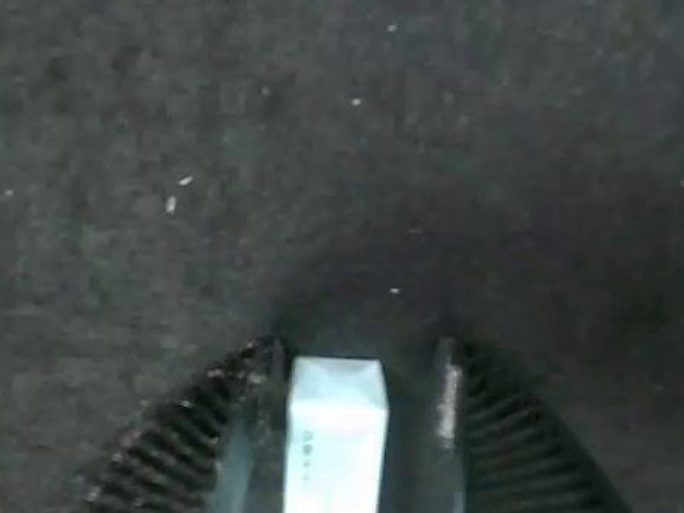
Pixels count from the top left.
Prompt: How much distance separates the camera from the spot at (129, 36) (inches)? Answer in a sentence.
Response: The spot at (129, 36) sits about 3.9 inches away.

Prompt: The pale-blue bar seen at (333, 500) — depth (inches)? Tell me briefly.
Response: Somewhere near 4.6 inches.

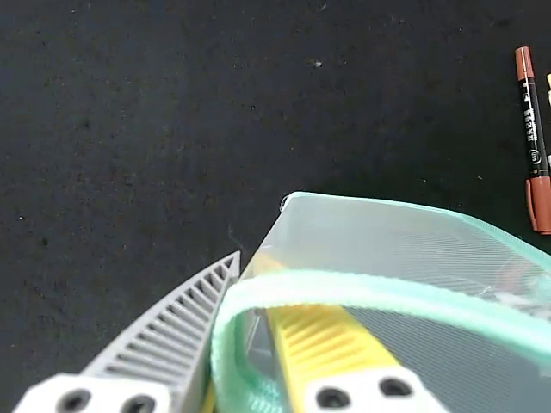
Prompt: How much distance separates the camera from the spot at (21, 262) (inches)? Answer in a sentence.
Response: The spot at (21, 262) sits about 9.9 inches away.

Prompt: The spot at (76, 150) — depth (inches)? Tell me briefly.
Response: Somewhere near 10.1 inches.

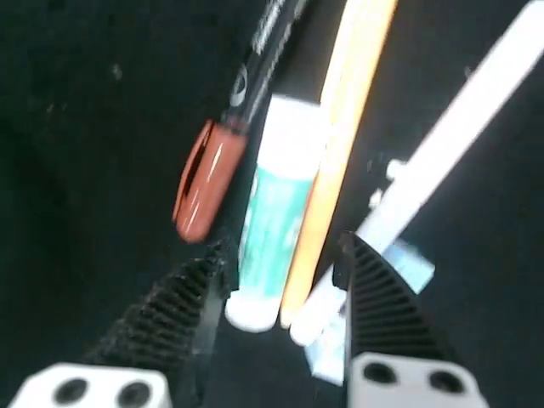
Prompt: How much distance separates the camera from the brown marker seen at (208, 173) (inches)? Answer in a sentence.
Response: The brown marker seen at (208, 173) sits about 5.2 inches away.

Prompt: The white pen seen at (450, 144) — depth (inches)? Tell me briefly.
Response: Somewhere near 4.9 inches.

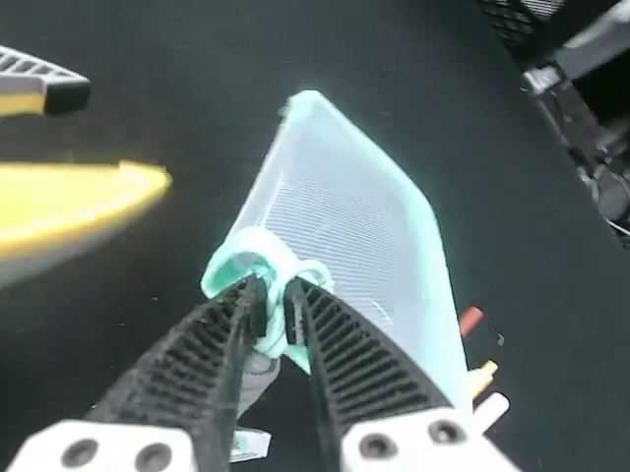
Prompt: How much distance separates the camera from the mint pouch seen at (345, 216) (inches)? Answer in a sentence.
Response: The mint pouch seen at (345, 216) sits about 11.4 inches away.

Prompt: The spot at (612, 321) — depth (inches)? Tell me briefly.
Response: Somewhere near 14.6 inches.

